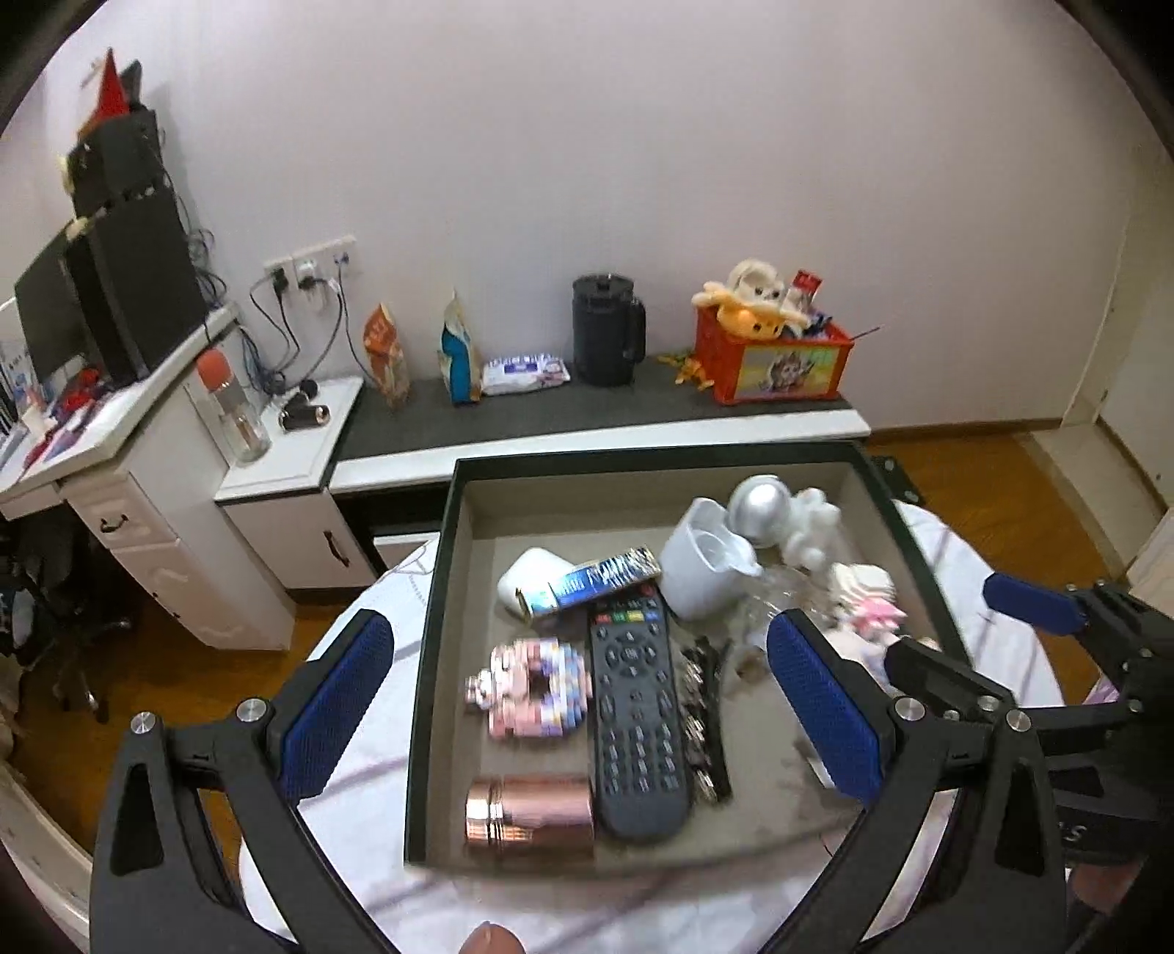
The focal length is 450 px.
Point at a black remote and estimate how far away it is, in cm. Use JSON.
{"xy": [642, 783], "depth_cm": 17.2}
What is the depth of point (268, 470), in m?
0.791
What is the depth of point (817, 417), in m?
0.900
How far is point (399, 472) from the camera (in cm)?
82.4
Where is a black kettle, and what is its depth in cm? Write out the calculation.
Position in the image: (609, 316)
Opposite edges: (573, 330), (645, 330)
Size in the image = 645 - 573 = 72 px
Real size ≈ 15.2 cm
Distance = focal length · real size / size in the image = 450 · 15.2 / 72 = 95.0 cm
